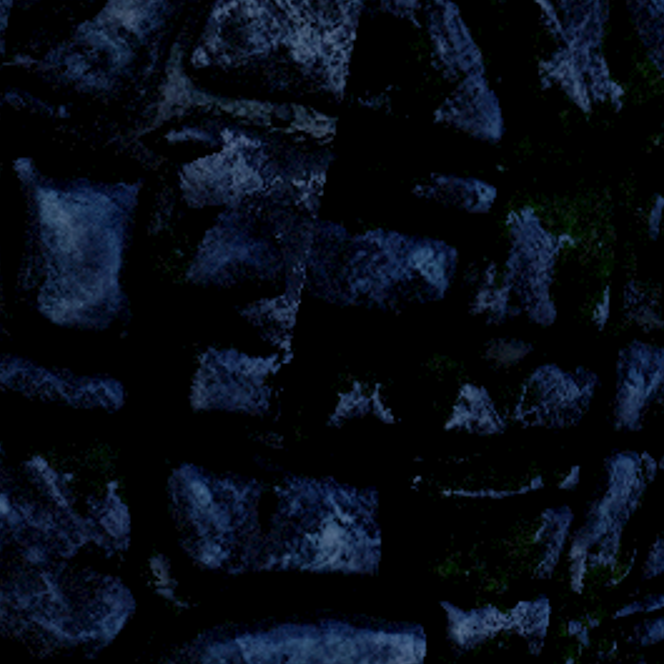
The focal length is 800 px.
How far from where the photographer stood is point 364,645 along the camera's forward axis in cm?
222

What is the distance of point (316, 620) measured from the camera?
2.18m

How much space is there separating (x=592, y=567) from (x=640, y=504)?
401 millimetres

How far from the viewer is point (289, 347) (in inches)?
81.6

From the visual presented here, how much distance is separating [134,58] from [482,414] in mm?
1329

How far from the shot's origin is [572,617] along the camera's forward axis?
2.89 m

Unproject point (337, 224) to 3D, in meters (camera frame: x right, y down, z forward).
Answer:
(0.01, -0.26, 2.14)

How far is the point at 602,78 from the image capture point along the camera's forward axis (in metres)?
2.58

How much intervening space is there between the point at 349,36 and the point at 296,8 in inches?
5.1

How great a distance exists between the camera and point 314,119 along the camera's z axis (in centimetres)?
195

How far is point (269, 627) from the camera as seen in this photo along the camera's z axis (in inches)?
82.9

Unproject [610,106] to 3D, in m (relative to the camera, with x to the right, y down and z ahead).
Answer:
(0.85, -0.67, 2.62)

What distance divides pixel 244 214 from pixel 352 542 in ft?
3.05

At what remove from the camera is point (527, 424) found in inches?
98.9

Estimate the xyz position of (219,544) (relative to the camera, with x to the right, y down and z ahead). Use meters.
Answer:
(-0.29, 0.55, 1.99)

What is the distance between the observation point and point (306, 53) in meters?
1.91
